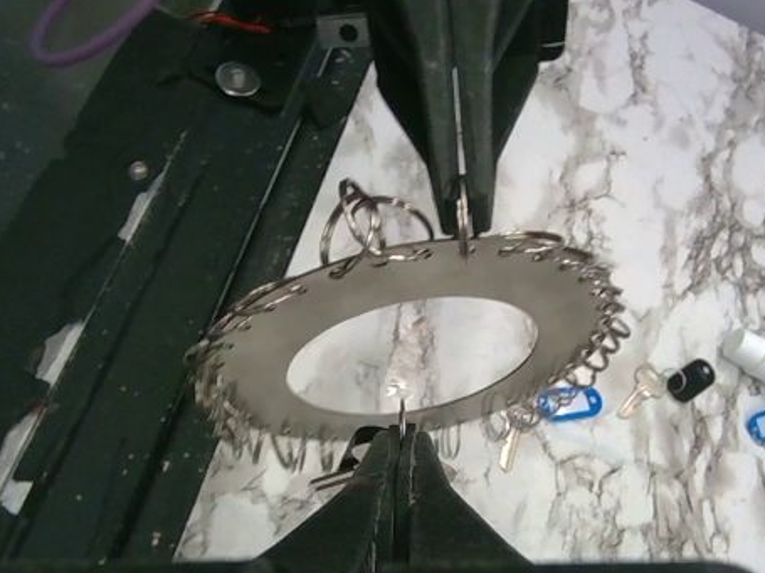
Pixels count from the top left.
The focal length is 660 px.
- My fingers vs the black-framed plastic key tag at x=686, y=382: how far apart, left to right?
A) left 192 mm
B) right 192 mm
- B
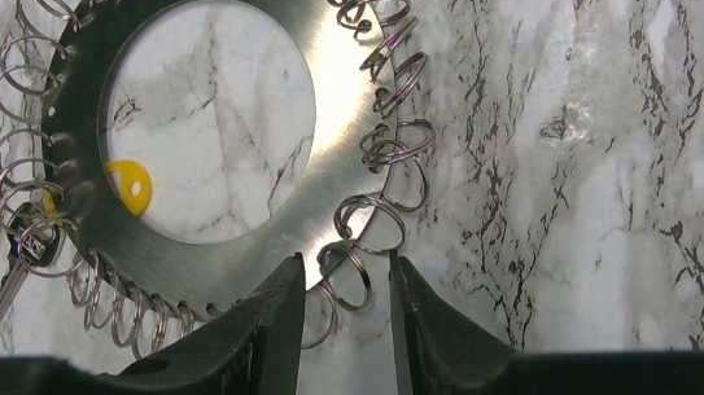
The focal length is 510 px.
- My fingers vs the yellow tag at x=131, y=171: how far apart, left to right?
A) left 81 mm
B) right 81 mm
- A
